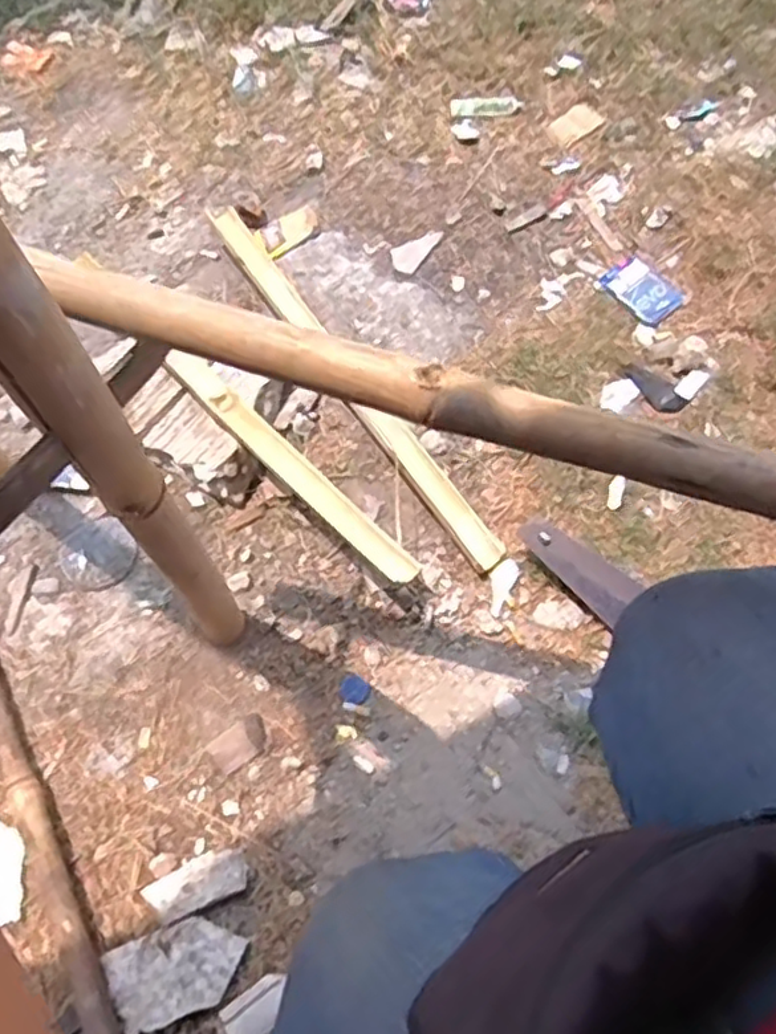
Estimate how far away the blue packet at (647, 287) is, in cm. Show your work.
Endpoints: (612, 267), (668, 316)
Physical span ≈ 10.8 cm
Span in pixels = sqrt((668 - 612)^2 + (316 - 267)^2) = 74 px
Focal length ≈ 780 px
Distance = focal length * physical span / span in pixels = 780 * 10.8 / 74 = 113.8 cm
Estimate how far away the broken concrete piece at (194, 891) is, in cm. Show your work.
Endpoints: (148, 905), (247, 862)
Physical span ≈ 10.9 cm
Span in pixels = sqrt((247 - 148)^2 + (905 - 862)^2) = 108 px
Distance = focal length * physical span / span in pixels = 780 * 10.9 / 108 = 78.7 cm
